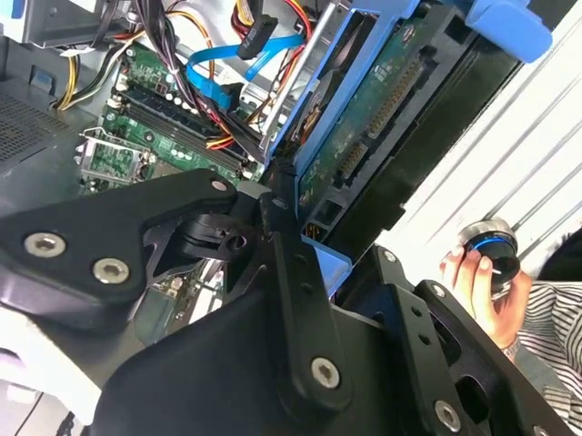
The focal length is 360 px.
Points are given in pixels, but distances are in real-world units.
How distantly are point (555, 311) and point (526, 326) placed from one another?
0.294 feet

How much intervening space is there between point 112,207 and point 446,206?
0.418m

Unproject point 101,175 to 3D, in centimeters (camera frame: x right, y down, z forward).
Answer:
(-20.7, -4.5, 39.6)

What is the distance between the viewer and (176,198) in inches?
3.67

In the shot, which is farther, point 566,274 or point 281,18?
point 566,274

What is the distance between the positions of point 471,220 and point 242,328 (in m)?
0.433

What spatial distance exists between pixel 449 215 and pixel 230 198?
0.390 m

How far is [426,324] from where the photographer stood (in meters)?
0.088

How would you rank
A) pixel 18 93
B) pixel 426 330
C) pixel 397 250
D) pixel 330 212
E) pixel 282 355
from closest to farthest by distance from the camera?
pixel 282 355 < pixel 426 330 < pixel 330 212 < pixel 18 93 < pixel 397 250

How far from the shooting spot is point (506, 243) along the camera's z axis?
418 millimetres

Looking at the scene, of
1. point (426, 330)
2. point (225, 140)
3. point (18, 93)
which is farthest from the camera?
point (18, 93)

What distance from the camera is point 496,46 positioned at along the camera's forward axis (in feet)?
0.288

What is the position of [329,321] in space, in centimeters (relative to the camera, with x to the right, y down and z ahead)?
(0.8, 2.2, 7.4)

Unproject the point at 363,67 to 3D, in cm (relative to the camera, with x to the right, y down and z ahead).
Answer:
(2.5, -5.0, 12.0)

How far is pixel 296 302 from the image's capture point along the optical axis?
0.244ft

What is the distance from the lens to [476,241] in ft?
1.396

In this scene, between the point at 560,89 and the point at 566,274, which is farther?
the point at 566,274

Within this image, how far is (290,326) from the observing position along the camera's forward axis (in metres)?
0.068

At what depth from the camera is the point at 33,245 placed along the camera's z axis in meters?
0.062

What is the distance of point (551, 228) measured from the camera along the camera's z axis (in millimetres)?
436

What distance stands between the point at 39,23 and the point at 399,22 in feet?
0.722

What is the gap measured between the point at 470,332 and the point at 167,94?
34.0 centimetres

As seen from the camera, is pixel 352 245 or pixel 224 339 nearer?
pixel 224 339
